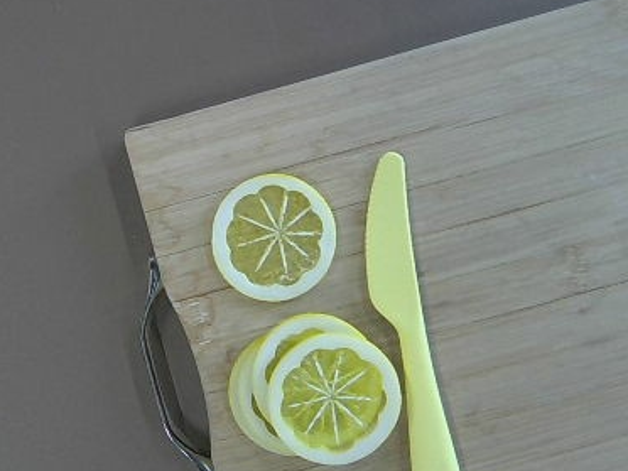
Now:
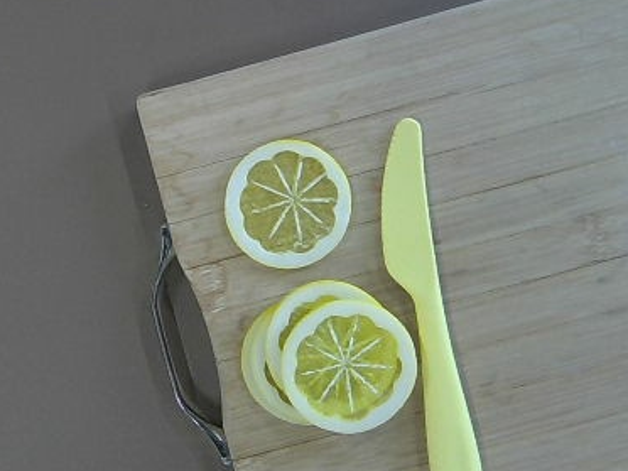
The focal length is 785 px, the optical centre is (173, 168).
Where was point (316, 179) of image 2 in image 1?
[301, 213]
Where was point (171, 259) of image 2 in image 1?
[159, 291]
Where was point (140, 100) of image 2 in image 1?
[128, 135]
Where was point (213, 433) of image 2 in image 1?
[201, 463]
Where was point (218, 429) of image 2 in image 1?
[206, 460]
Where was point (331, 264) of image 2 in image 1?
[316, 296]
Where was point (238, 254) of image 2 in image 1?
[225, 286]
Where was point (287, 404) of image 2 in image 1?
[274, 435]
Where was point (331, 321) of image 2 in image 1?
[317, 354]
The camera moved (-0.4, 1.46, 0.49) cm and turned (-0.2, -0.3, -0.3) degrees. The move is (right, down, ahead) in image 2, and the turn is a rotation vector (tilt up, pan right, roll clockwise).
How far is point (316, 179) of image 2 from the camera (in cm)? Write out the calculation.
Same point in image 1: (301, 213)
Lens distortion: small
Corrected for the turn = (301, 213) rotated by (0.2, 0.3, 0.3) degrees = (305, 211)
Shift in y = 211 − 179 = 32 px
Pixels from centre = 211 − 168 = 43 px
Depth = (focal length × move down − pixels from centre × move ahead) / shift = (785 × 1.46 − 43 × 0.49) / 32 = (1146.1 − 21.07) / 32 = 1125.03 / 32 = 35.2 cm
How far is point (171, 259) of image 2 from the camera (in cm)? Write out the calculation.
Same point in image 1: (159, 291)
Lens distortion: small
Corrected for the turn = (159, 291) rotated by (0.2, 0.3, 0.3) degrees = (162, 288)
Shift in y = 288 − 259 = 29 px
Pixels from centre = 288 − 168 = 120 px
Depth = (focal length × move down − pixels from centre × move ahead) / shift = (785 × 1.46 − 120 × 0.49) / 29 = (1146.1 − 58.8) / 29 = 1087.3 / 29 = 37.5 cm
